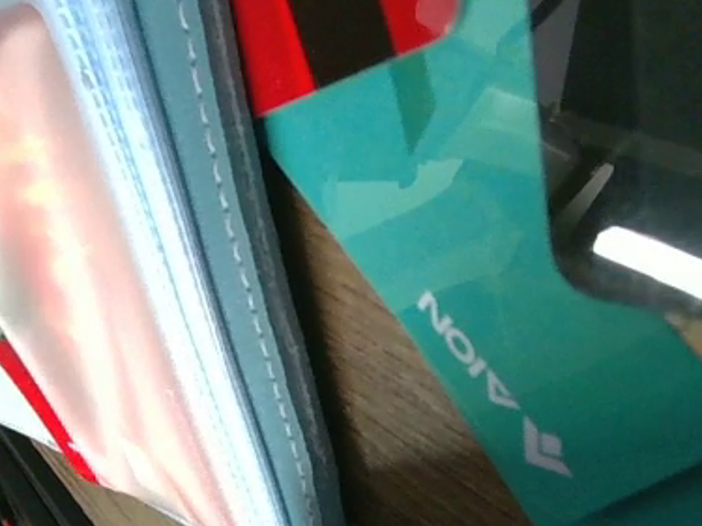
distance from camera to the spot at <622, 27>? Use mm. 41 mm.
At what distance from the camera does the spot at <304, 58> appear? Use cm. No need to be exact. 6 cm.
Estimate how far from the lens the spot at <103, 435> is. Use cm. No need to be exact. 13 cm.
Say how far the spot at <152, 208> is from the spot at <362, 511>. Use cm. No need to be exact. 5 cm.
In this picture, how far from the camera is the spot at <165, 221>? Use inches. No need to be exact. 3 in.
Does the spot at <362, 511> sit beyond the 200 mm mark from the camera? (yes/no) No.
